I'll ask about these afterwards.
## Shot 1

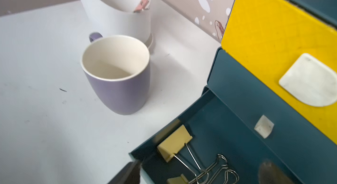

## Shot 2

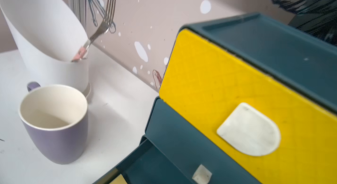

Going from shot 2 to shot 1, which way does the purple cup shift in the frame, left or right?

right

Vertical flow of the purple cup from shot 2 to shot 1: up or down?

up

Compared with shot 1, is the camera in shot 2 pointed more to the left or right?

right

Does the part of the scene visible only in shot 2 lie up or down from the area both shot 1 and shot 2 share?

up

